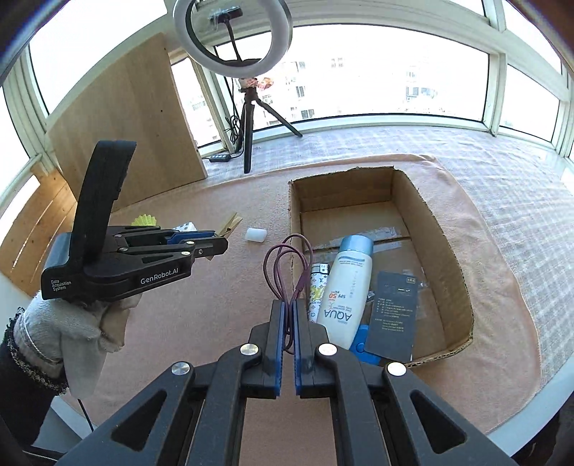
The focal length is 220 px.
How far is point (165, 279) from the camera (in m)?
0.138
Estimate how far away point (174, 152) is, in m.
0.450
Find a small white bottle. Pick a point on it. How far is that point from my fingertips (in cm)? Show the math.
Where the fingertips would meet: at (289, 309), depth ≈ 12.9 cm
Small white bottle: at (345, 291), depth ≈ 21.7 cm
Forward = object depth − fingertip depth = 21.7 − 12.9 = 8.8 cm
Right of the fingertips ≈ 5.7 cm
Down from the fingertips ≈ 0.7 cm
Distance = √(forward² + right² + down²) = √(8.8² + 5.7² + 0.7²) = 10.5 cm
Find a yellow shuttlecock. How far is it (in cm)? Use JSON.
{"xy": [144, 220], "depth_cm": 37.6}
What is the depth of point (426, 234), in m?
0.237
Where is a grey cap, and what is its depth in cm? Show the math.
Pixel: (359, 243)
Edge pixels: (341, 242), (373, 246)
Size in pixels = √((373 − 341)² + (246 − 242)²) = 32 px
True size ≈ 4.0 cm
Depth = focal length × true size / size in pixels = 220 × 4.0 / 32 = 27.5 cm
